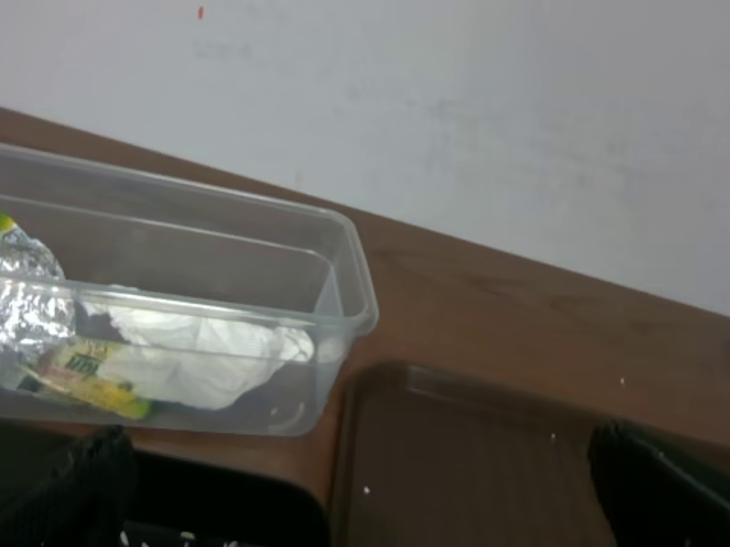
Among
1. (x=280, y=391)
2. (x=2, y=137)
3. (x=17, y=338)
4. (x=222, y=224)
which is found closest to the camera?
(x=17, y=338)

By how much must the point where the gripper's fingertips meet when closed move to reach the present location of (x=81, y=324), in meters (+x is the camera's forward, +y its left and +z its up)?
(0.149, 0.140, 0.008)

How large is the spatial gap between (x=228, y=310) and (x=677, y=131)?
560 mm

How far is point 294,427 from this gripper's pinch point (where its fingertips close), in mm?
217

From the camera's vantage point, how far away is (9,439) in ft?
0.72

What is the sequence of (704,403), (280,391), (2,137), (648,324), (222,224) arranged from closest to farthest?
1. (280,391)
2. (222,224)
3. (704,403)
4. (2,137)
5. (648,324)

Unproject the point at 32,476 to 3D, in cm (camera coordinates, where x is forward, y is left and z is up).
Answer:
(7.1, 4.9, -3.0)

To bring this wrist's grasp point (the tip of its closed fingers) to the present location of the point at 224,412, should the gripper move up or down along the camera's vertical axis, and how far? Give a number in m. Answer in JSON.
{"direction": "down", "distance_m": 0.048}

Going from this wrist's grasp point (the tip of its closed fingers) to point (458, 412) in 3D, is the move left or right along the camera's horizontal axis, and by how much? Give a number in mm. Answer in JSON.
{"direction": "right", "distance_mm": 69}

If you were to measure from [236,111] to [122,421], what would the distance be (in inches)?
16.13

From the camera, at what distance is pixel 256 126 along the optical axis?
582 mm

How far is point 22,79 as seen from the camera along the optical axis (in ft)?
1.86

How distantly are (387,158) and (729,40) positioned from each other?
0.38m

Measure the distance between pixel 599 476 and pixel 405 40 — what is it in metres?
0.53

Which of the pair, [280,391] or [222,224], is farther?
[222,224]

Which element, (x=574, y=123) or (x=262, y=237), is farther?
(x=574, y=123)

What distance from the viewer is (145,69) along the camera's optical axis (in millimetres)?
556

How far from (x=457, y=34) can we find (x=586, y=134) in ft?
0.62

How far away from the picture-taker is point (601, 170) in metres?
0.59

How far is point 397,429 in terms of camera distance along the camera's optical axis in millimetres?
325

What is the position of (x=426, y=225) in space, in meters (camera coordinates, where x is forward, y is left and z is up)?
(0.633, -0.078, 0.061)

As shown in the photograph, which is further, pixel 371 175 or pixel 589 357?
pixel 371 175

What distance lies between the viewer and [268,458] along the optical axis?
0.923 feet

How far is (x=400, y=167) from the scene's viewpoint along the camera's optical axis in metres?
0.60

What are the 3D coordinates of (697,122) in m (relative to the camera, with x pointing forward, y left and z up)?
(0.557, -0.375, 0.171)

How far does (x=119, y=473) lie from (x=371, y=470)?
0.722 ft

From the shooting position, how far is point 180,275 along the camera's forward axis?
35.9 cm
